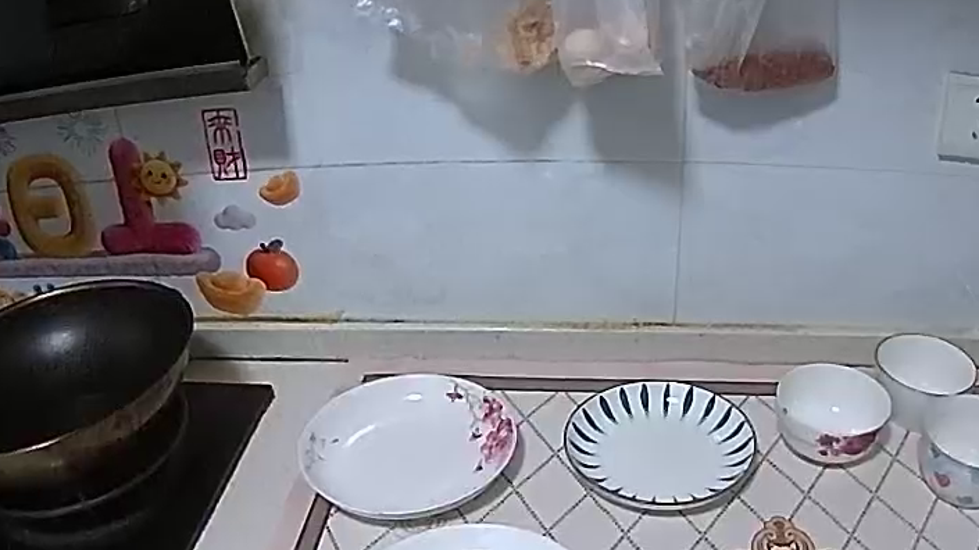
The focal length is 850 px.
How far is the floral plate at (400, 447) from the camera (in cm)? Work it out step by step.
Real size ≈ 21.8 cm
Opposite edges: (300, 447), (515, 447)
Size in the image = 515 − 300 = 215 px
Depth = focal length × real size ÷ size in the image = 850 × 21.8 ÷ 215 = 86.2 cm
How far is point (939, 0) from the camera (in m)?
0.724
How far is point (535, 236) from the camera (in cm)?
92.3
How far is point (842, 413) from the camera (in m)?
0.830
